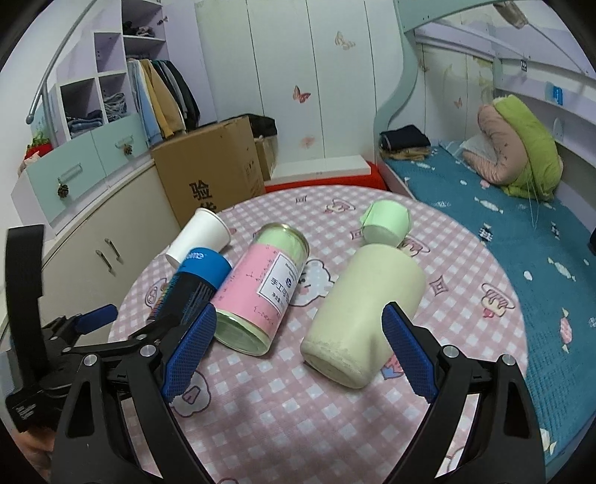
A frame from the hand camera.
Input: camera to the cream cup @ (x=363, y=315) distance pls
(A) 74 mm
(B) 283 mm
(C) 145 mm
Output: (C) 145 mm
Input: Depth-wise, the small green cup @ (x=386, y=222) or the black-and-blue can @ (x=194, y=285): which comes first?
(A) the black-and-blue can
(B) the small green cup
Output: (A) the black-and-blue can
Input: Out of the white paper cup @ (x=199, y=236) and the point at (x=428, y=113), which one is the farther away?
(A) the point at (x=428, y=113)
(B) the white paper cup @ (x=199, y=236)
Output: (A) the point at (x=428, y=113)
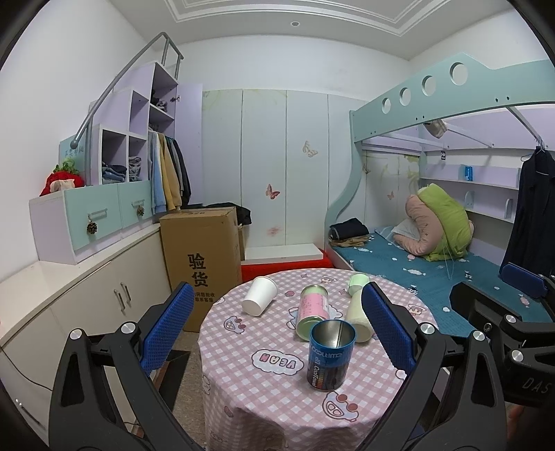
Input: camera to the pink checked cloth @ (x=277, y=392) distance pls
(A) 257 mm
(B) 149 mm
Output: (A) 257 mm
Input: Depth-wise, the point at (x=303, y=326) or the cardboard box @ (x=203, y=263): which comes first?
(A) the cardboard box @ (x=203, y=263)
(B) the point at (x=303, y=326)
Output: (B) the point at (x=303, y=326)
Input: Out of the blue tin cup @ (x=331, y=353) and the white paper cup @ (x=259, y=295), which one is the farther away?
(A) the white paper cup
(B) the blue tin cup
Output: (A) the white paper cup
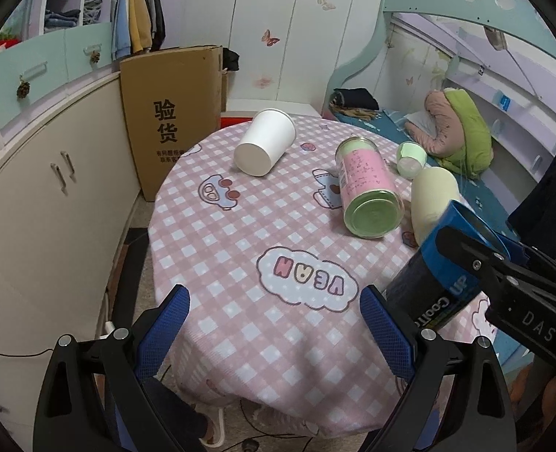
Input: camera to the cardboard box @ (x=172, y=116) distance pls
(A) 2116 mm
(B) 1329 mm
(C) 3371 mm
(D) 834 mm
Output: (D) 834 mm
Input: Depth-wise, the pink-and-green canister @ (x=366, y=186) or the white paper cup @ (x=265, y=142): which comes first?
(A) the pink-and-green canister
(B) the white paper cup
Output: (A) the pink-and-green canister
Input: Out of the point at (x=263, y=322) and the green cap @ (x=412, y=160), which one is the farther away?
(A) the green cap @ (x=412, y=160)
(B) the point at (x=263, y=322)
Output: (A) the green cap @ (x=412, y=160)
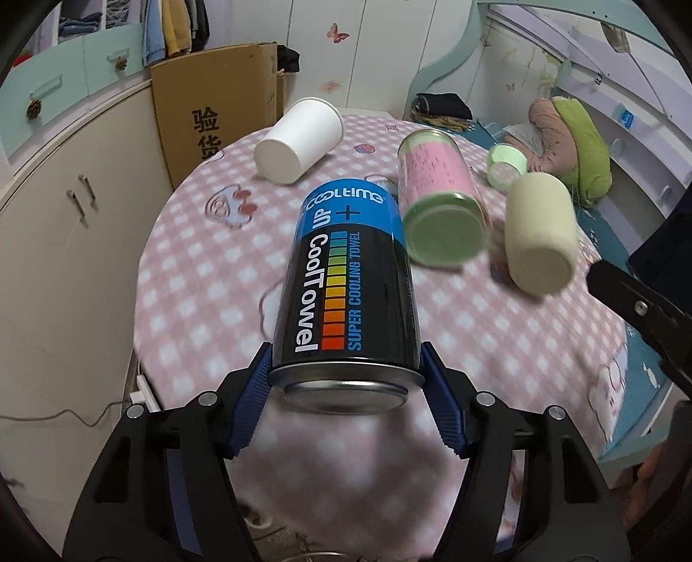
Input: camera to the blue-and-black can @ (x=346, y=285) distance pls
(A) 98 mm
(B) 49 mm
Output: (A) 98 mm
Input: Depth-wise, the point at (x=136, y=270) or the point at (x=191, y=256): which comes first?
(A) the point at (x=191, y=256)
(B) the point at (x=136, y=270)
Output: (A) the point at (x=191, y=256)
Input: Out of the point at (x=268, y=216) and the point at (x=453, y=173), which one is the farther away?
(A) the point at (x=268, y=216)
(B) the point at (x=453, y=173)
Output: (A) the point at (x=268, y=216)
